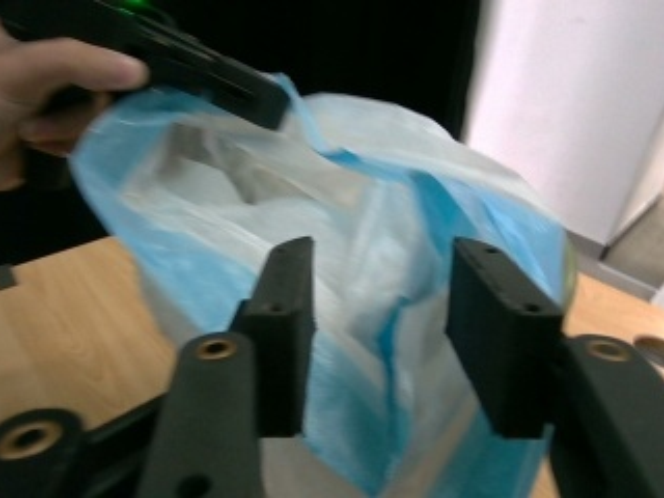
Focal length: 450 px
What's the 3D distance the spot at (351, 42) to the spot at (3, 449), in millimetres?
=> Around 1676 millimetres
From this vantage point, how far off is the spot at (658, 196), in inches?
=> Around 86.3 inches
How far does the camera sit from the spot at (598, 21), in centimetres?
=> Around 148.2 centimetres
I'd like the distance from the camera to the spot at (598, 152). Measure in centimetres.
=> Around 162.9 centimetres
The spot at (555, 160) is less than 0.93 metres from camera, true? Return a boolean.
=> False
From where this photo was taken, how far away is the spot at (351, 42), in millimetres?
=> Around 1553 millimetres
